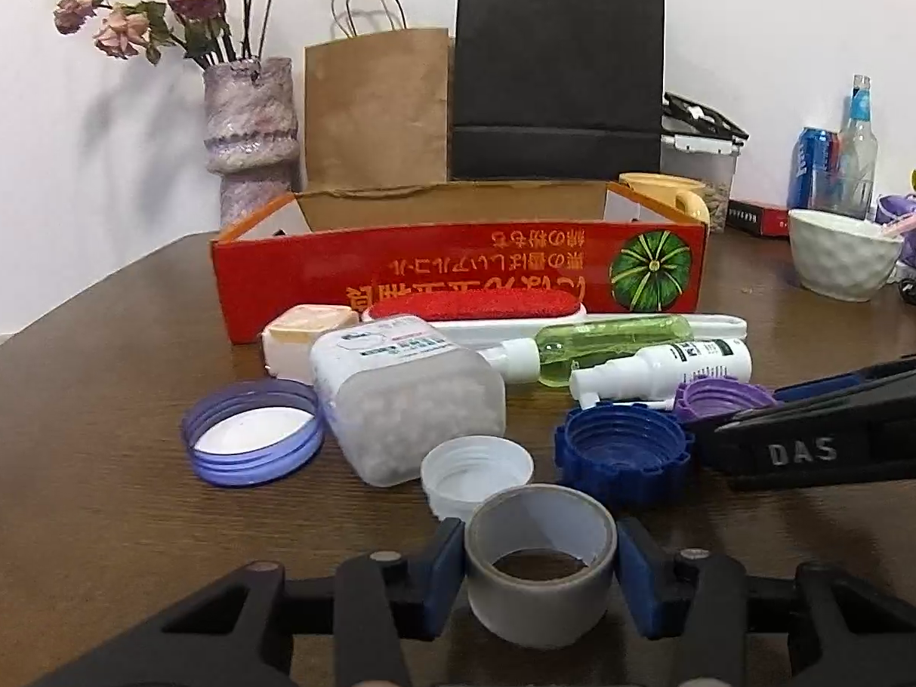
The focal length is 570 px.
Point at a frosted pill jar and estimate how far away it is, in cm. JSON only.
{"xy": [410, 403], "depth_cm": 20.8}
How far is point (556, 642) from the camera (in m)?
0.14
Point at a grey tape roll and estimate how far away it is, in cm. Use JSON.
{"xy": [541, 562], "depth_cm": 16.9}
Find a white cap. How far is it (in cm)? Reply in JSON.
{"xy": [475, 472], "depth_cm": 20.3}
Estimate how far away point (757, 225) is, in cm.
69.3
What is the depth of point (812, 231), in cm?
44.7
